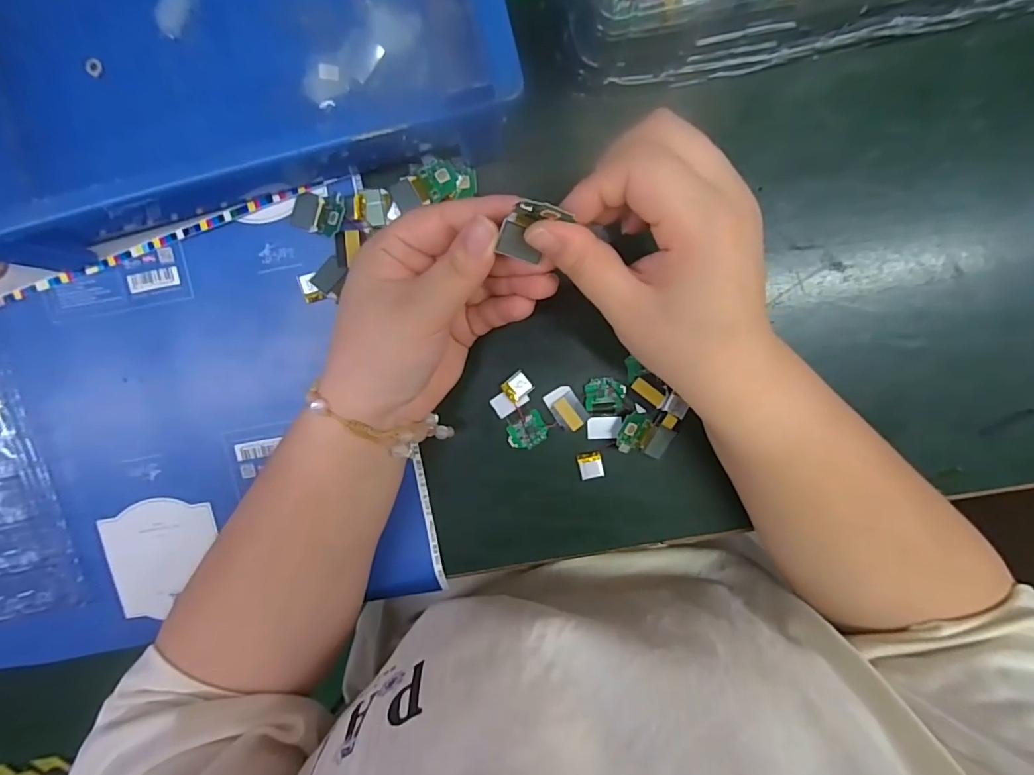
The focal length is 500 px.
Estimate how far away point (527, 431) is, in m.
0.310
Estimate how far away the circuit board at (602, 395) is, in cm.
30.9
